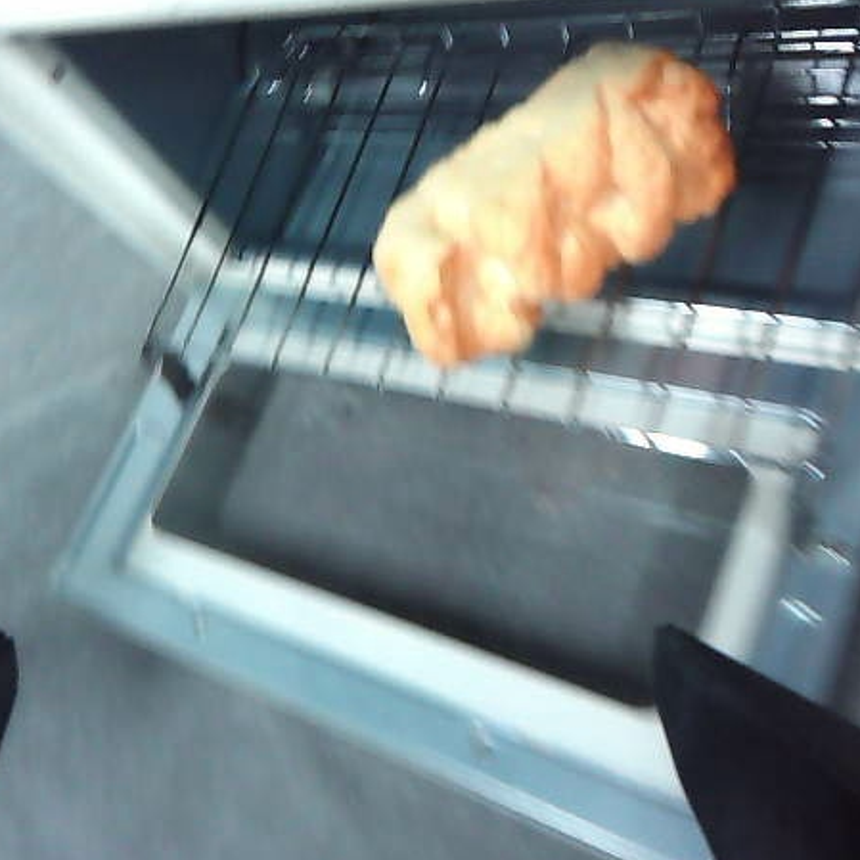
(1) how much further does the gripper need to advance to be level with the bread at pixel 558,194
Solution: About 13.9 centimeters.
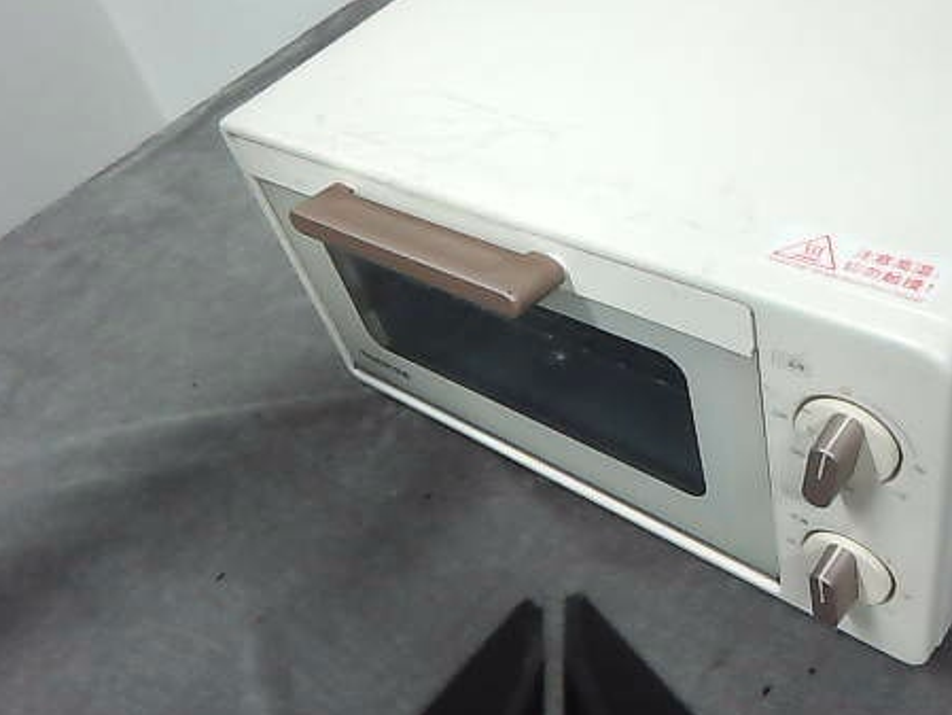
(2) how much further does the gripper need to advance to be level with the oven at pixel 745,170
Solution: About 24.6 centimeters.
